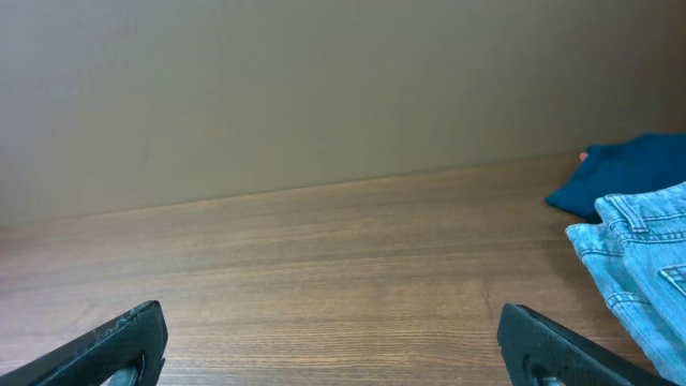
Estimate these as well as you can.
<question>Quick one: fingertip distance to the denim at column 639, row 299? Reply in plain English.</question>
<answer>Close to 296 mm.</answer>
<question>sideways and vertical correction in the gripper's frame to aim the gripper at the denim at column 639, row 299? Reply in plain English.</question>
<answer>It's 233 mm right and 117 mm down.</answer>
